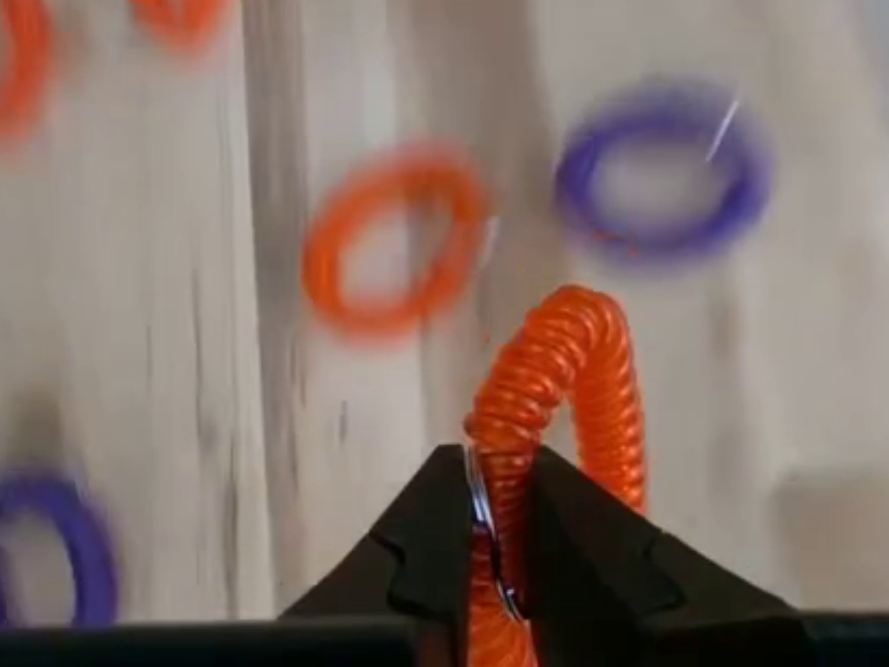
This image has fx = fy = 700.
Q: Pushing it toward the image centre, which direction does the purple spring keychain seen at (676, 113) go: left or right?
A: Left.
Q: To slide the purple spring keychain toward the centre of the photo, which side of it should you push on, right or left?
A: Right.
